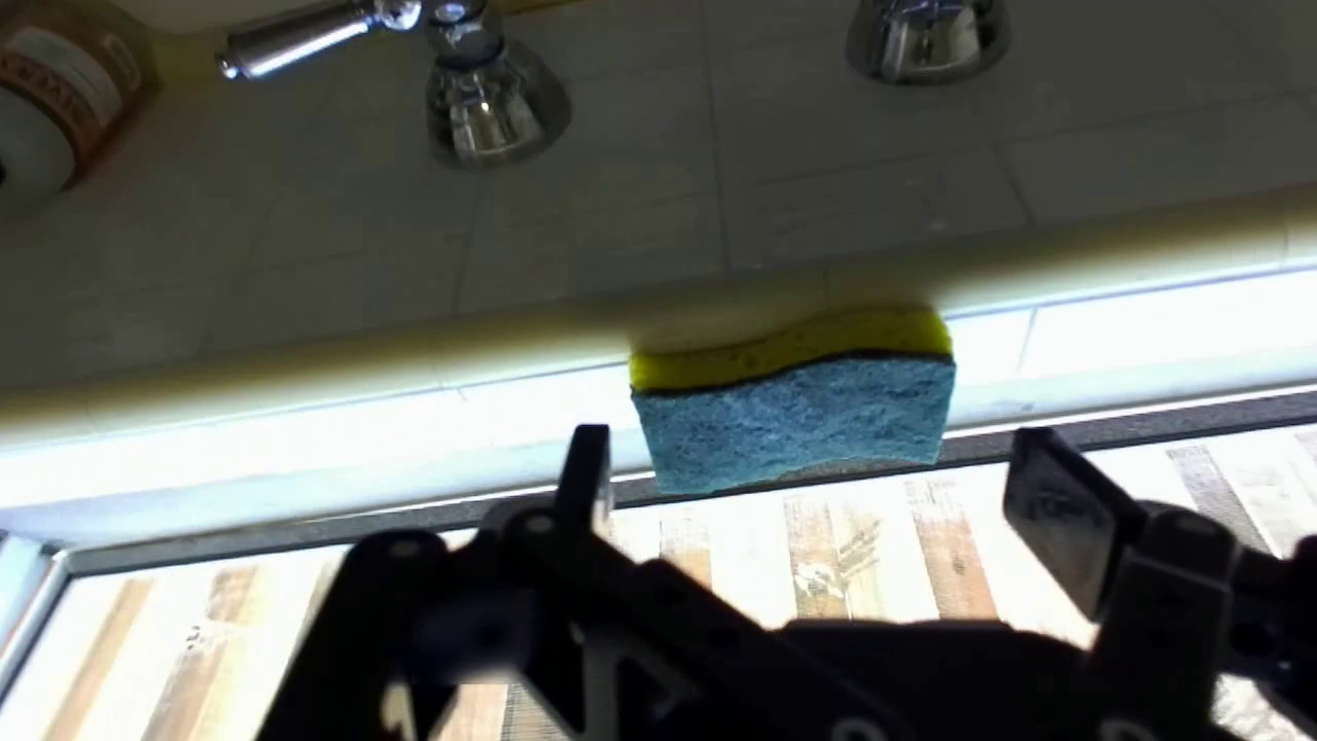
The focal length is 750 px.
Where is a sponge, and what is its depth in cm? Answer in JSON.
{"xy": [797, 399], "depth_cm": 27.5}
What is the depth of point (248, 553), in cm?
46.6
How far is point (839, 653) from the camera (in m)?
0.089
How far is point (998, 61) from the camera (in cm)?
32.7
